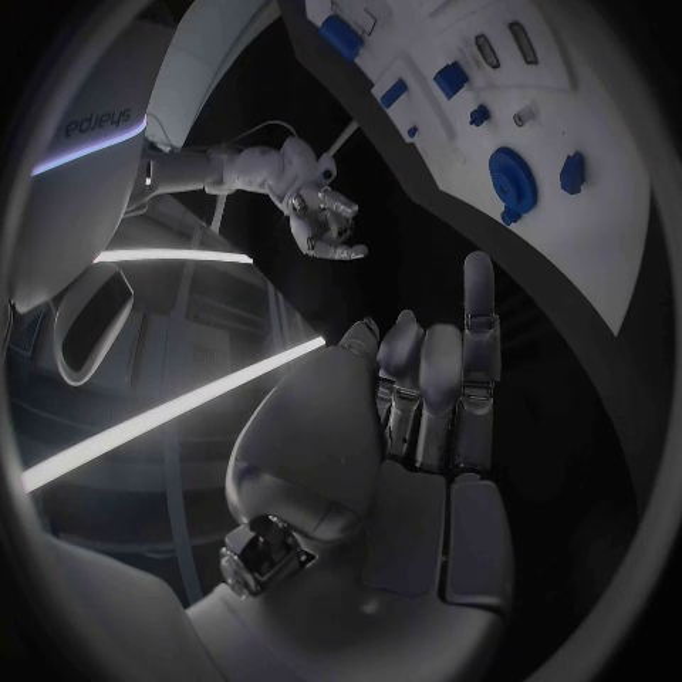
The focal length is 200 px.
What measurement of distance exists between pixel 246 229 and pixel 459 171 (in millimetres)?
1736

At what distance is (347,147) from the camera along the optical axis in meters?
1.000

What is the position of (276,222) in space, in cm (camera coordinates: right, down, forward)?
(-54.6, -78.1, 139.5)

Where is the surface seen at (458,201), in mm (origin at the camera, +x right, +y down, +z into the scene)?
(239, -238, 321)

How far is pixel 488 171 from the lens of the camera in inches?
6.47

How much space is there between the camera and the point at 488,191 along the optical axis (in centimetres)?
19.4

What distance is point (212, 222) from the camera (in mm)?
1403

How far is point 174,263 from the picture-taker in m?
1.911

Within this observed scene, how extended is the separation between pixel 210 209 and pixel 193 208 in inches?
8.10

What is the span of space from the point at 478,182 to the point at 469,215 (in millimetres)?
137

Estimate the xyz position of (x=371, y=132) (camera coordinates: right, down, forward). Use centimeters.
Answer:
(8.6, -52.8, 46.7)

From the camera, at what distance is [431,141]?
238mm

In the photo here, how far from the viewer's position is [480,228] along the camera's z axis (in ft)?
1.011

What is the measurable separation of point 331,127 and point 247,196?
2.717 feet

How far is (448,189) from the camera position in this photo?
1.064ft

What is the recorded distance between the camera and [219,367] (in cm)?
194.6
